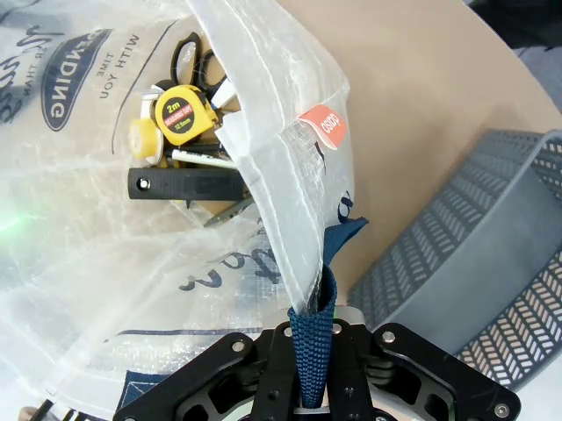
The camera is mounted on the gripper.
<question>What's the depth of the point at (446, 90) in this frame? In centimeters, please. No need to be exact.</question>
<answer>Looks like 27 cm.</answer>
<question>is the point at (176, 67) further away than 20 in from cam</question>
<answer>no</answer>
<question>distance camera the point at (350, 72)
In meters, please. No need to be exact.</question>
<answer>Looks like 0.27 m.</answer>
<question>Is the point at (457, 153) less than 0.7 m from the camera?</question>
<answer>yes</answer>
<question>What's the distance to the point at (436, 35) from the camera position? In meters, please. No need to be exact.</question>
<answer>It's 0.25 m away.</answer>
